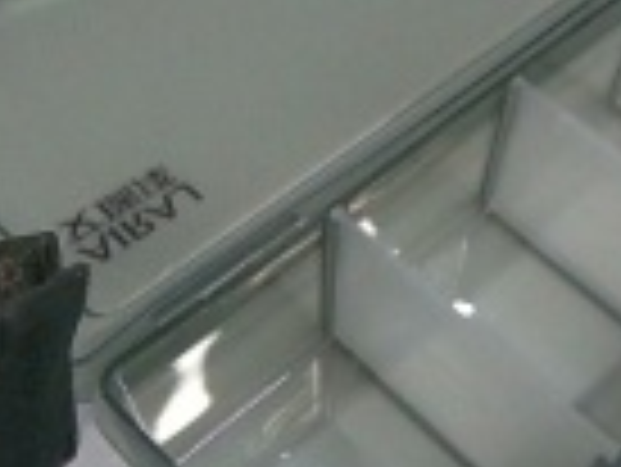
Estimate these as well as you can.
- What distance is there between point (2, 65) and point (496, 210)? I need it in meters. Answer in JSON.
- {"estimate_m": 0.119}
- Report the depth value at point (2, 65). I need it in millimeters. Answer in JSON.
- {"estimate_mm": 235}
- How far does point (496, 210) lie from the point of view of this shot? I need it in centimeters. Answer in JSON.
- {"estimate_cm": 21.4}
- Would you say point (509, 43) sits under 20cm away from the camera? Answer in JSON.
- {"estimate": false}
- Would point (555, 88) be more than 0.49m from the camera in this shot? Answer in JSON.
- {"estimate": false}
